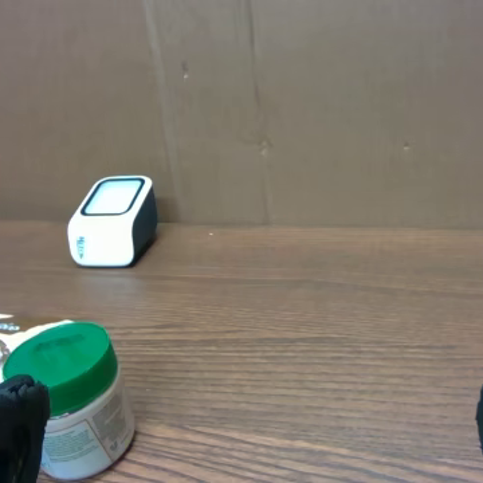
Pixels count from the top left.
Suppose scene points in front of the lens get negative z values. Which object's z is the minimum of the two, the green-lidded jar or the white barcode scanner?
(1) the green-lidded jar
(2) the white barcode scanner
(2)
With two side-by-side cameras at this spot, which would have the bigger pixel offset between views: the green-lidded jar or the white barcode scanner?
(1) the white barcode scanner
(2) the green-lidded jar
(2)
